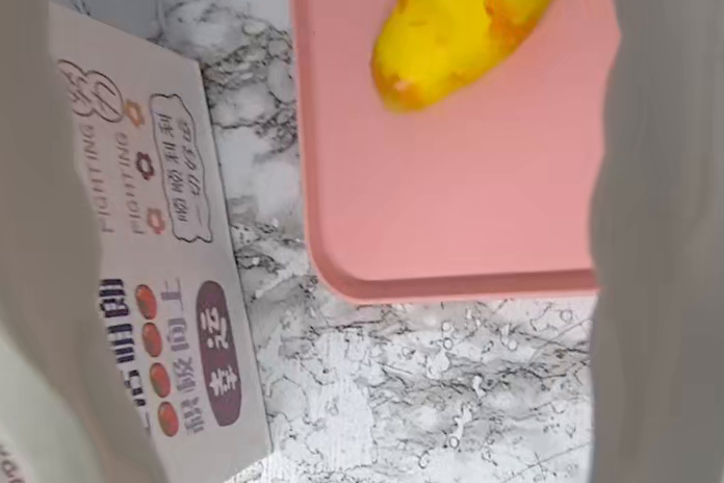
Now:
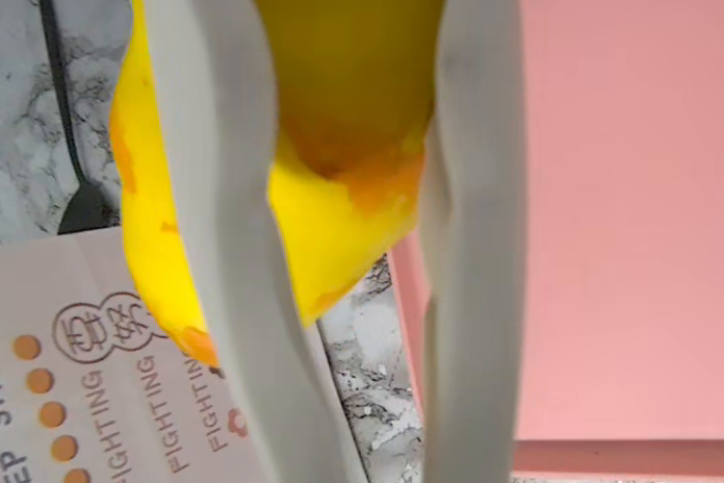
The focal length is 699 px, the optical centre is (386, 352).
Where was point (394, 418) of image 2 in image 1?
[280, 268]
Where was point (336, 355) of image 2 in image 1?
[233, 208]
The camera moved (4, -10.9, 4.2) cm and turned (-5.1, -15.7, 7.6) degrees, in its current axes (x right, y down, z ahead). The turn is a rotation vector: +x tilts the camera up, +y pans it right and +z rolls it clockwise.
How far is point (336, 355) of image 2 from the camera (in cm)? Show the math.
Match in image 1: (233, 208)
Lens distortion: small, but non-square pixels can throw off triangulation
Depth by eye ≈ 35.6 cm
